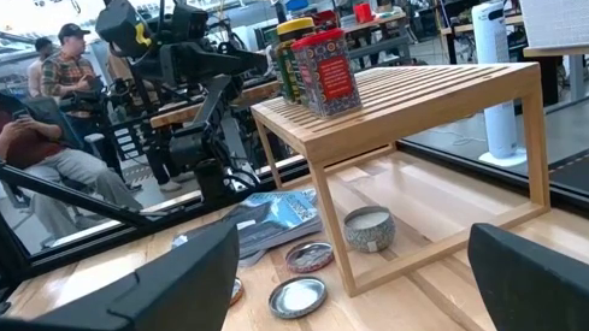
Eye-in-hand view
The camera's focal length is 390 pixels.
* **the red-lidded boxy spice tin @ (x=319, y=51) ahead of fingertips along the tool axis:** 30 cm
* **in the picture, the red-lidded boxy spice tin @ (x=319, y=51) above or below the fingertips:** above
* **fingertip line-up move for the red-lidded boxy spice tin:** left by 1 cm; up by 4 cm
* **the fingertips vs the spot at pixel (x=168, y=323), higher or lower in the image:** higher
